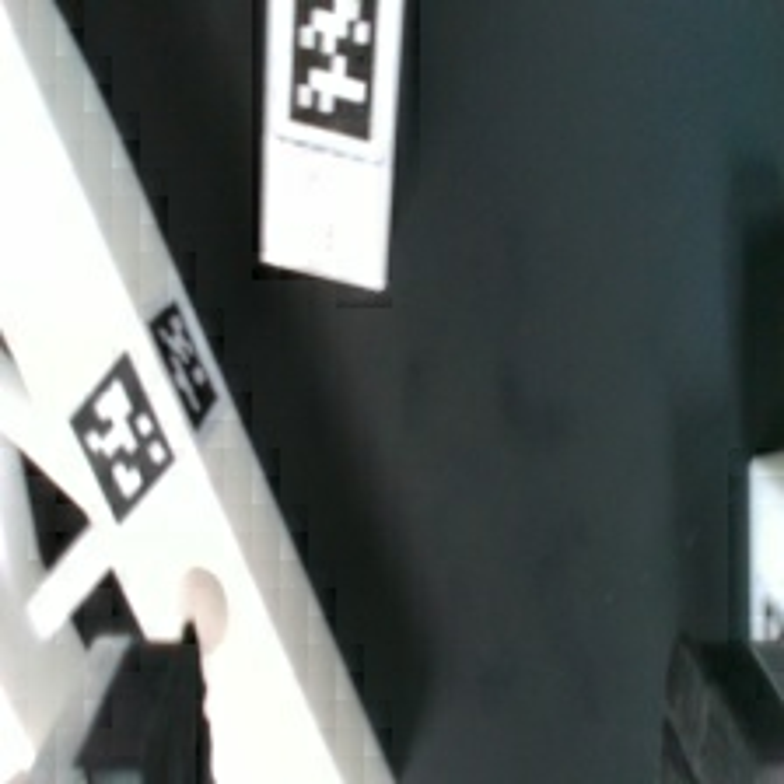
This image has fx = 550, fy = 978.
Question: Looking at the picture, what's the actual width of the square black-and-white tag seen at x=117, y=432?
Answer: Roughly 1.9 centimetres

